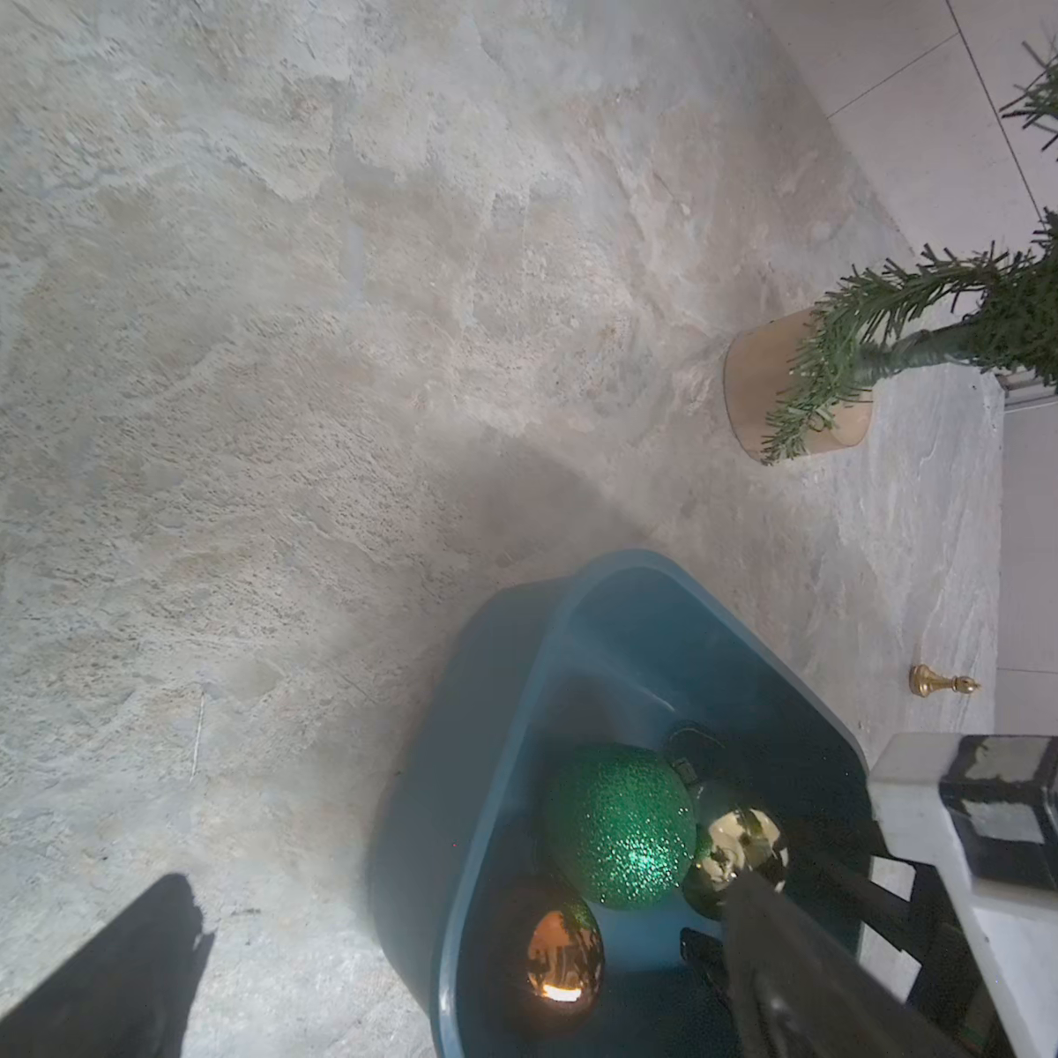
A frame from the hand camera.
### To set a block down between the glittery green bauble located at (621,831) and the tiny gold bell located at (926,681) in the image, which side of the glittery green bauble located at (621,831) should it go on, left or right?
A. left
B. right
B

### Sweeping your eyes across this photo in one direction, from which side, right or left, should you start so that the glittery green bauble located at (621,831) is seen before the tiny gold bell located at (926,681)?
A. right
B. left
B

